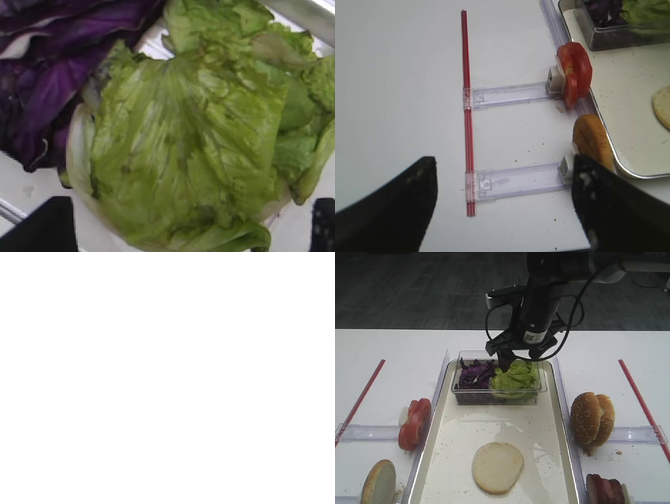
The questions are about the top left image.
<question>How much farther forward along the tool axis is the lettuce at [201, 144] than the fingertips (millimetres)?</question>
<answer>About 63 mm</answer>
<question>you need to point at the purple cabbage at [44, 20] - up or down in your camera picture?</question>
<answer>Up</answer>
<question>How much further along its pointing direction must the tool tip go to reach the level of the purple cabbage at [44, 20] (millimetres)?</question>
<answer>About 80 mm</answer>
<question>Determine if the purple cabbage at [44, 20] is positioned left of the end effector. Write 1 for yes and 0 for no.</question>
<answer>1</answer>
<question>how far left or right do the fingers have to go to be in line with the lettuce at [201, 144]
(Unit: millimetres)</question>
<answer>Right by 3 mm</answer>
